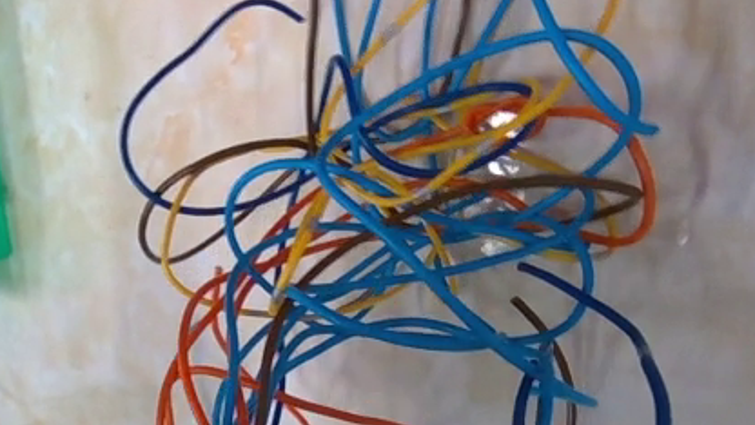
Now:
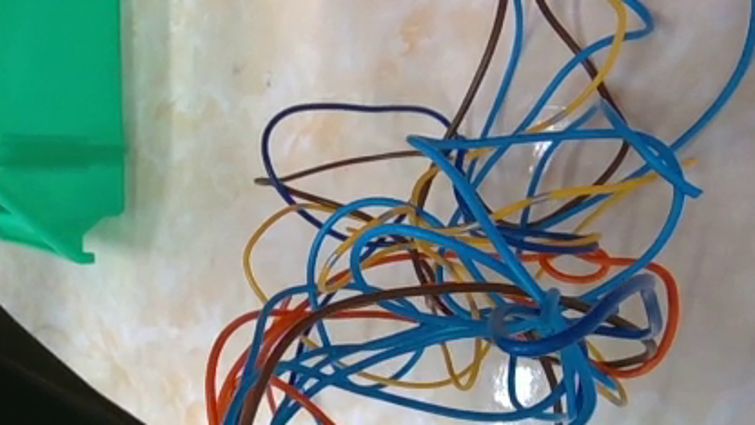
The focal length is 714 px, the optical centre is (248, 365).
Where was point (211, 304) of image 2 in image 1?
[102, 341]
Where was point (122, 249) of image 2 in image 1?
[14, 293]
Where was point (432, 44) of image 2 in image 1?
[258, 48]
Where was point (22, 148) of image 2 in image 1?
out of view
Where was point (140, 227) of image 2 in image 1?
[28, 268]
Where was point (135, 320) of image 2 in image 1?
[38, 364]
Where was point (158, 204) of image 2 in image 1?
[41, 242]
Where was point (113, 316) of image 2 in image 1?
[19, 362]
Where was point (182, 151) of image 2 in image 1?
[53, 185]
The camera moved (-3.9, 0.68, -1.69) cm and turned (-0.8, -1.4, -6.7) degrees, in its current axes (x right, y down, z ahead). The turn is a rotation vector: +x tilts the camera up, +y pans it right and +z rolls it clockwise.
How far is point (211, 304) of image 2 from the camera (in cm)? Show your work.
In image 1: (102, 341)
Lens distortion: small
Corrected for the turn = (102, 341) rotated by (0.8, 1.4, 6.7) degrees = (124, 315)
Disparity in x = 124 - 211 = -87 px
Pixels from centre = 124 - 248 = -124 px
Depth = (focal length · move right - pixels from centre · move ahead) / disparity = (714 · (-3.9) - (-124) · (-1.69)) / (-87) = (-2784.6 - 209.56) / (-87) = -2994.16 / (-87) = 34.4 cm
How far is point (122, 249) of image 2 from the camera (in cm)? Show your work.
In image 1: (14, 293)
Lens distortion: small
Corrected for the turn = (14, 293) rotated by (0.8, 1.4, 6.7) degrees = (43, 258)
Disparity in x = 43 - 122 = -79 px
Pixels from centre = 43 - 248 = -205 px
Depth = (focal length · move right - pixels from centre · move ahead) / disparity = (714 · (-3.9) - (-205) · (-1.69)) / (-79) = (-2784.6 - 346.45) / (-79) = -3131.05 / (-79) = 39.6 cm
